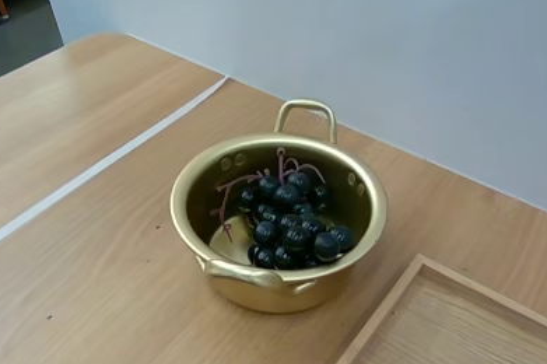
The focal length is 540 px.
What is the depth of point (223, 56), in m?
0.655
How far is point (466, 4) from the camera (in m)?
0.450
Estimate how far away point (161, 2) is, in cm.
65.7
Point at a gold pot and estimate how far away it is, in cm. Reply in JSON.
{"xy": [223, 259], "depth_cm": 36.4}
